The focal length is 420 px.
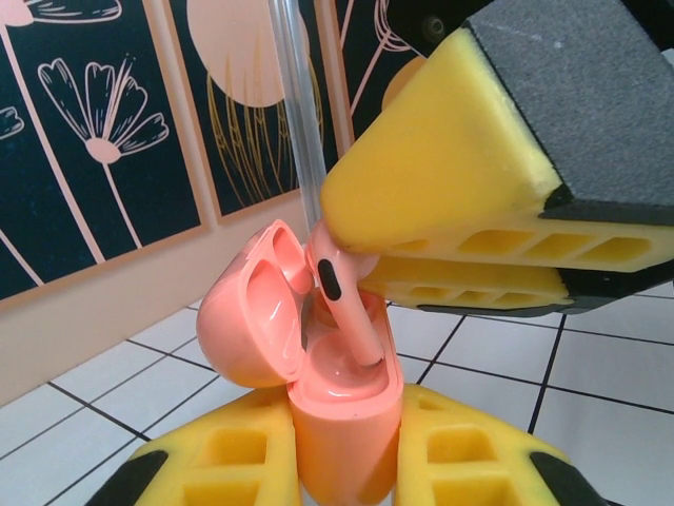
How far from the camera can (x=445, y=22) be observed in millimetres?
139

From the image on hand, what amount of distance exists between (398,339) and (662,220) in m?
0.407

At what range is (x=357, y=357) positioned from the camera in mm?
79

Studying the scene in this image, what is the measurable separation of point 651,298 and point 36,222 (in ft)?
2.291

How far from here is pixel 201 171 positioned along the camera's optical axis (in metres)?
0.652

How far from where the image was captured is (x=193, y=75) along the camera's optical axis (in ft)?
2.067

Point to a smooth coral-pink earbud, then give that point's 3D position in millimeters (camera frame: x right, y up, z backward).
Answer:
(348, 306), at (2, -9, -78)

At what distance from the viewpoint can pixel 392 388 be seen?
7.3 centimetres

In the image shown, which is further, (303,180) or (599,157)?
(303,180)

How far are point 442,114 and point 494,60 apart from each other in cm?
1.2

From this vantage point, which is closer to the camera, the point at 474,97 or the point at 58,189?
the point at 474,97

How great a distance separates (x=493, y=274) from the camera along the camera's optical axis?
0.100m

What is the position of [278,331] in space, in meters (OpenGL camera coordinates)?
(-0.011, -0.014, -0.078)

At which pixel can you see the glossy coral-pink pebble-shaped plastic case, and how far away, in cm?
(339, 422), 6.7 cm

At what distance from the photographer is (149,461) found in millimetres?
62

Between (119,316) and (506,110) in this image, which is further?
(119,316)

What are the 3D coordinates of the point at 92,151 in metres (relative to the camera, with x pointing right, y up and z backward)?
(-0.304, 0.130, -0.518)

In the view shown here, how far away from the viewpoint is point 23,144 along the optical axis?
0.459 m
